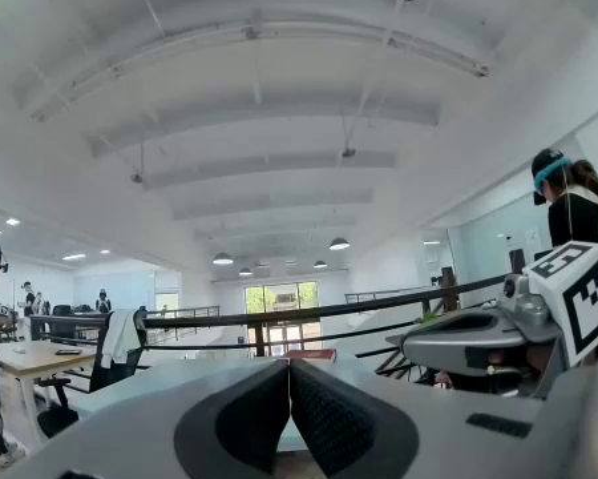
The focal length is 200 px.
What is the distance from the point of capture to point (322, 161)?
14.310 ft

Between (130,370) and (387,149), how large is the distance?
17.411ft

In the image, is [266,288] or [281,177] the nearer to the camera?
[281,177]

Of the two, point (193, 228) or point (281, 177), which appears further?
point (193, 228)

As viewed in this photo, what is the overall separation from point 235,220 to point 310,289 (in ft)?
10.413

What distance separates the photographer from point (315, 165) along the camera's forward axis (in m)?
4.346

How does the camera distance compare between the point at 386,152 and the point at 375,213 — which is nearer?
the point at 386,152

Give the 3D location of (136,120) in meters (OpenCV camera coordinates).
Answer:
(-2.421, -1.907, 2.325)

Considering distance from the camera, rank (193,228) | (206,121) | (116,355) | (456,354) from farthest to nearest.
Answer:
(193,228)
(206,121)
(116,355)
(456,354)

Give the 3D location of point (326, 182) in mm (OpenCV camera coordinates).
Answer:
(700, -1461, 5111)

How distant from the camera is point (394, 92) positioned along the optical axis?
8.906 feet

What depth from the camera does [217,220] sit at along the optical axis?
227.22 inches

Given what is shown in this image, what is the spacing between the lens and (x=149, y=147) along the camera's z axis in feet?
9.784

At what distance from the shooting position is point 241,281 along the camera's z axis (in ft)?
20.394

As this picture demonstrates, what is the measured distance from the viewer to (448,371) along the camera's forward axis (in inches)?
4.85

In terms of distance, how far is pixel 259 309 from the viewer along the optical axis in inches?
230.29

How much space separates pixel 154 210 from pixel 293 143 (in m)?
3.711

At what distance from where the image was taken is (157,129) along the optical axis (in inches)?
102.28

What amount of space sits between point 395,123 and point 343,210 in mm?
3133

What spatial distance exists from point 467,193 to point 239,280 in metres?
6.256

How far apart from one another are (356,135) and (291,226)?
346.4 cm

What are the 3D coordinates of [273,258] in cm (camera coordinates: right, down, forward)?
(-85.9, 63.0, 654.1)

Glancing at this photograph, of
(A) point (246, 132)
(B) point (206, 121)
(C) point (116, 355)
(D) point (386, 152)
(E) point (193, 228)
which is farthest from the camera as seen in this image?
(E) point (193, 228)
